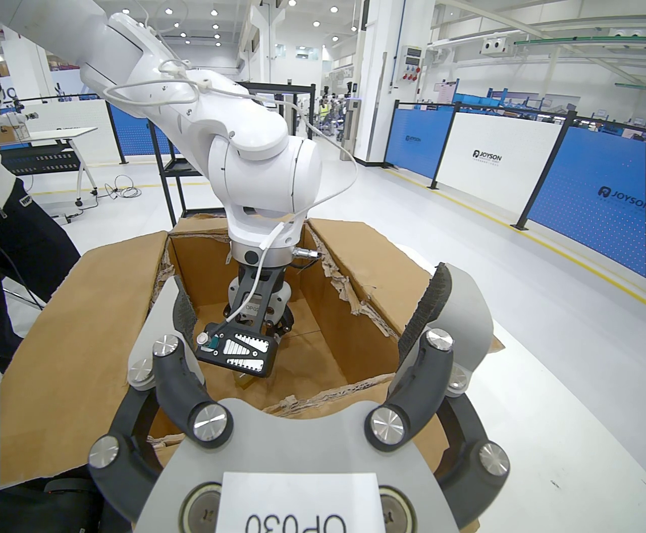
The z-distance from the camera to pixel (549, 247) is 208 cm.
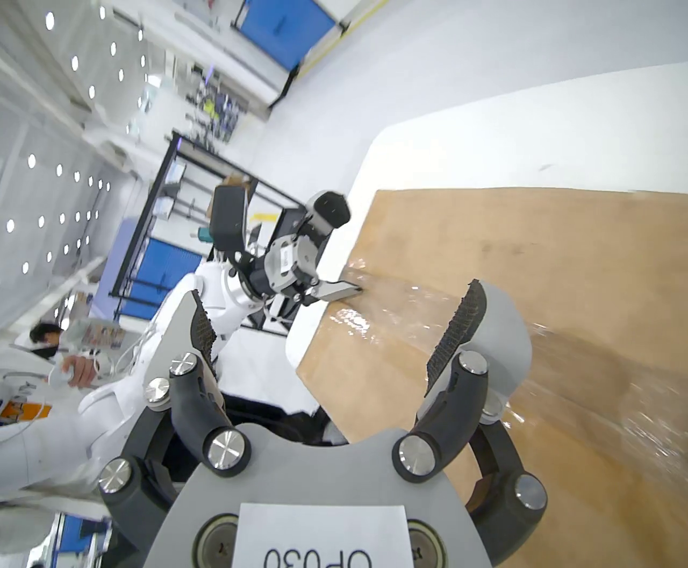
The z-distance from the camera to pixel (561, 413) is 13 cm.
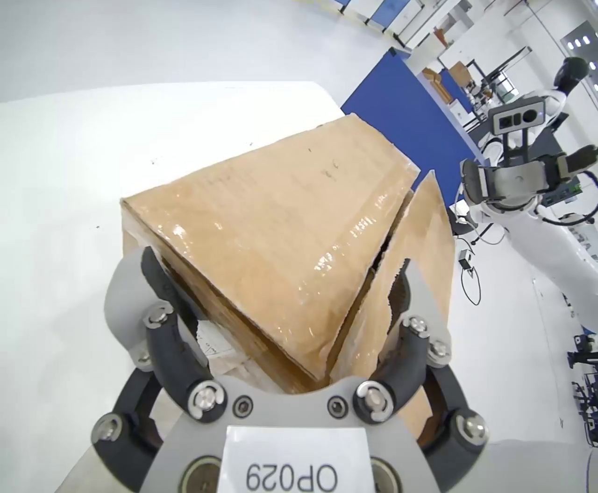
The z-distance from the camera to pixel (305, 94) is 59 cm.
